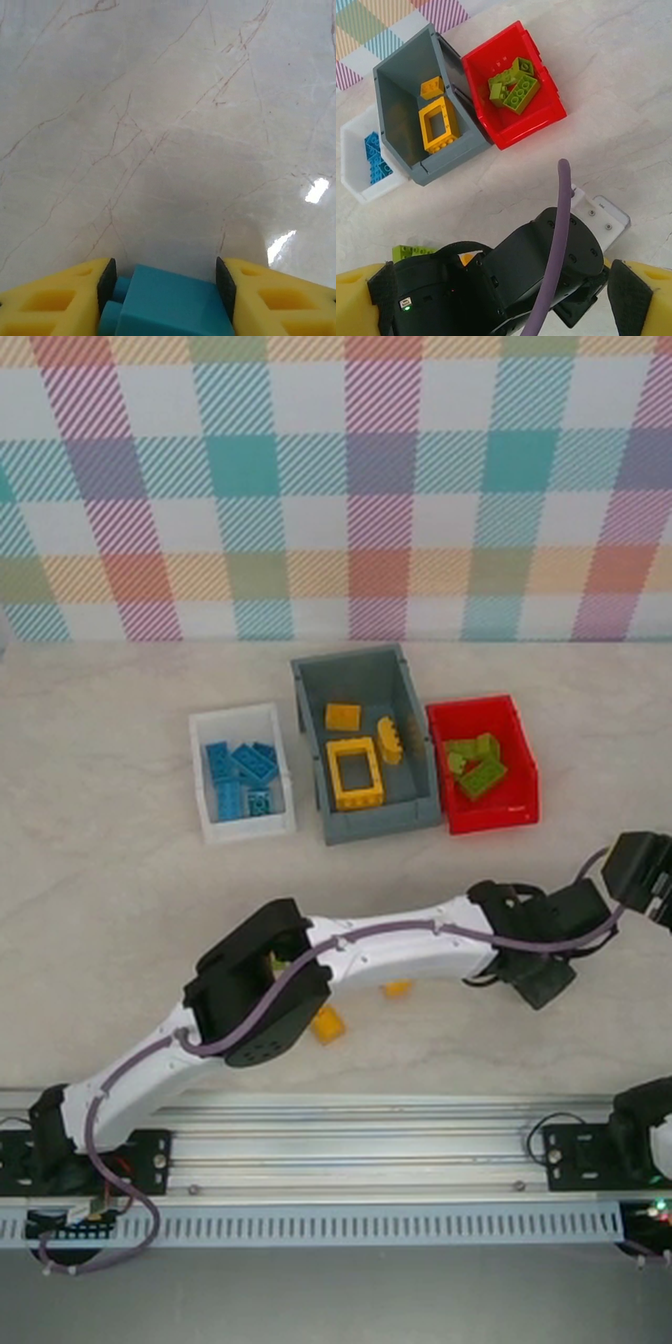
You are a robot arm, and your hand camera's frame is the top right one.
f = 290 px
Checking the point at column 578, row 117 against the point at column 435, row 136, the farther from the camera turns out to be the point at column 435, row 136.
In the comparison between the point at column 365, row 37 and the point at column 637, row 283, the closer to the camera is the point at column 637, row 283.
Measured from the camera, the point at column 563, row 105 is 19.1 in away.
